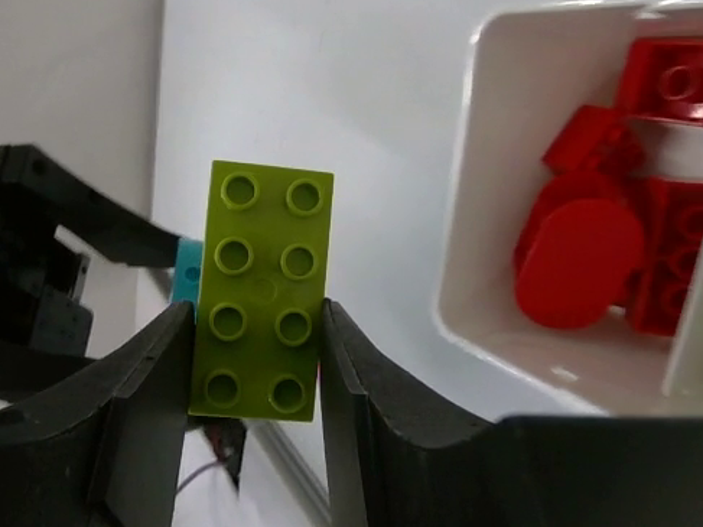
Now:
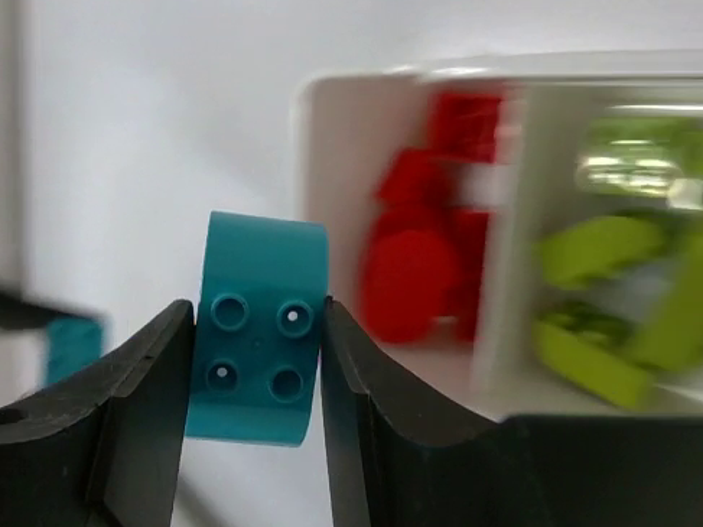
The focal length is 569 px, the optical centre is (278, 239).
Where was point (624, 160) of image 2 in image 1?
out of view
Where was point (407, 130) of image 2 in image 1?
[591, 86]
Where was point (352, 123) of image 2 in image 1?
[529, 73]
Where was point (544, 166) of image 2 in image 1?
out of view
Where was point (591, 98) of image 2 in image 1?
out of view
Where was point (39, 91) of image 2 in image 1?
[175, 49]
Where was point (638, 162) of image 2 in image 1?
out of view
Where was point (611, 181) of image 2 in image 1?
out of view
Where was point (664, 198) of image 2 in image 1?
out of view
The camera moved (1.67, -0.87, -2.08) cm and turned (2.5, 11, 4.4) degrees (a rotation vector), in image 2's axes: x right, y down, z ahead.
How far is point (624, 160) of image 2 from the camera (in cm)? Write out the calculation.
Match in image 1: out of view, so can't triangulate
Estimated depth ≈ 22.2 cm
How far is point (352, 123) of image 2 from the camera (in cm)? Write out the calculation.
Match in image 1: (529, 73)
Lens distortion: small
With the camera's turn undone = (529, 73) rotated by (-2.5, -11, -4.4) degrees = (394, 95)
Shift in x = 394 - 352 = 42 px
Pixels from centre = 394 - 278 = 116 px
Depth = (focal length × move right - pixels from centre × move ahead) / shift = (569 × 1.67 - 116 × (-2.08)) / 42 = (950.23 - (-241.28)) / 42 = 1191.51 / 42 = 28.4 cm
